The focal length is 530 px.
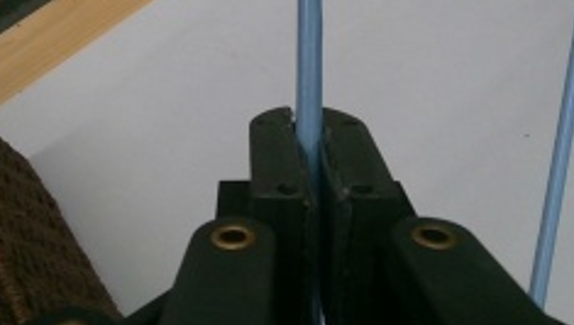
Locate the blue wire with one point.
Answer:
(311, 23)

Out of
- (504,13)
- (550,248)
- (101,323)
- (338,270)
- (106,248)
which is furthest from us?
(504,13)

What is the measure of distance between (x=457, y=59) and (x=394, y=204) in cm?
31.9

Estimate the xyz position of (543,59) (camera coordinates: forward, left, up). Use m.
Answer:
(0.364, -0.172, 0.070)

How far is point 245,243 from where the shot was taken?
73 millimetres

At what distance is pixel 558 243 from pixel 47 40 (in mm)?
420

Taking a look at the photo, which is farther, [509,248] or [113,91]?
[113,91]

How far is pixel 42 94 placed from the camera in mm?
405

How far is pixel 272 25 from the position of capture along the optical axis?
1.327 ft

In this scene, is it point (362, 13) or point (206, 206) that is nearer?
point (206, 206)

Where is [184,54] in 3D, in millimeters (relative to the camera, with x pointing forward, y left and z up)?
(403, 80, 84)

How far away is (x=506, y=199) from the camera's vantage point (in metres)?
0.330

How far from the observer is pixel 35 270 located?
0.818 feet

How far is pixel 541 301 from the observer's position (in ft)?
0.994

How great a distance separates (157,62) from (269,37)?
0.294 ft

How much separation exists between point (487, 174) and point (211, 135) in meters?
0.182

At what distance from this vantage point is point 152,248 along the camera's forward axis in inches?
13.50

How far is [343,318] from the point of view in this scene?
0.085 meters
